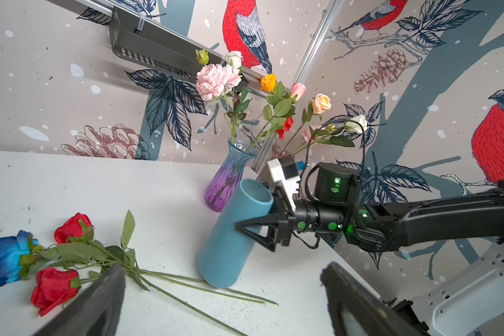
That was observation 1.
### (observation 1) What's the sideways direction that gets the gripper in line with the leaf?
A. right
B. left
B.

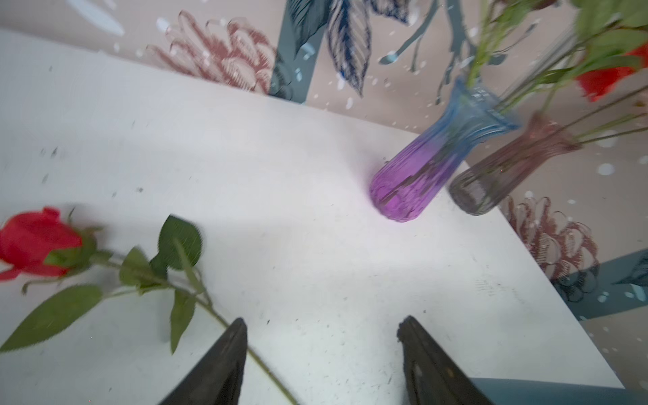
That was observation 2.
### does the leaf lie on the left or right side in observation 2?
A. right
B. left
B.

